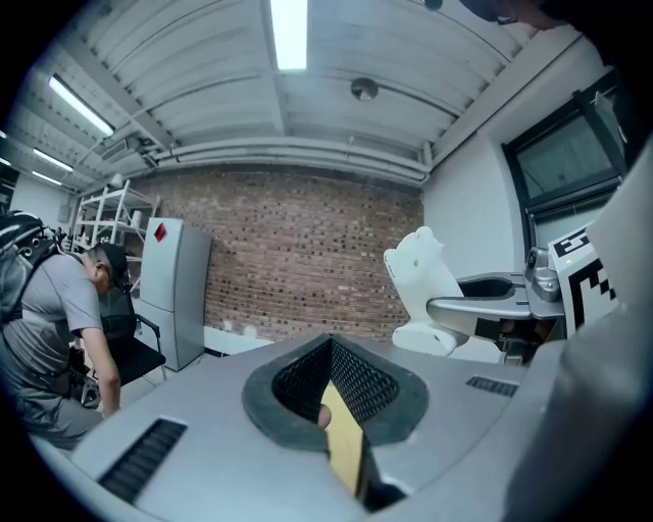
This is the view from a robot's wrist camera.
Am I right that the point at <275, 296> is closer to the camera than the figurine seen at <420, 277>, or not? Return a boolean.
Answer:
false
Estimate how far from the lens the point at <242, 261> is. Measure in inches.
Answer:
62.2
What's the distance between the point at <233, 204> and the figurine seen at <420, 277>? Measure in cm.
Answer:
201.8
